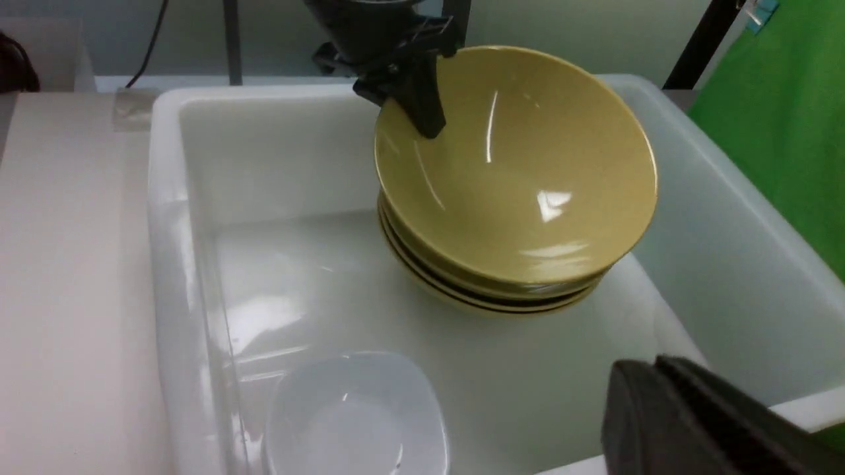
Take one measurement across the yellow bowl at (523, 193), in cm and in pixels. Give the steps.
Physical size: about 21.7 cm
Edge pixels: (423, 241), (615, 94)
Size in pixels = sqrt((615 - 423)^2 + (241 - 94)^2) = 242 px
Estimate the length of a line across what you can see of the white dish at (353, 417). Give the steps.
Physical size: about 12.5 cm
Edge pixels: (269, 413), (441, 413)
Size in pixels = 441 - 269 = 172 px
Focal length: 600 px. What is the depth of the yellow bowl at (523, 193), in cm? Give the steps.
Depth = focal length * physical size / size in pixels = 600 * 21.7 / 242 = 53.8 cm
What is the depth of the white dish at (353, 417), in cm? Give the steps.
Depth = focal length * physical size / size in pixels = 600 * 12.5 / 172 = 43.6 cm
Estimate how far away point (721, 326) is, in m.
0.574
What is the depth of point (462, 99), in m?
0.545
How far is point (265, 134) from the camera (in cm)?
55.9
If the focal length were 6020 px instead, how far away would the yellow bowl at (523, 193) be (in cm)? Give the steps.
Depth = focal length * physical size / size in pixels = 6020 * 21.7 / 242 = 539.8 cm
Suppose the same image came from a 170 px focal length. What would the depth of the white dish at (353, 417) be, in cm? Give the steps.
Depth = focal length * physical size / size in pixels = 170 * 12.5 / 172 = 12.4 cm
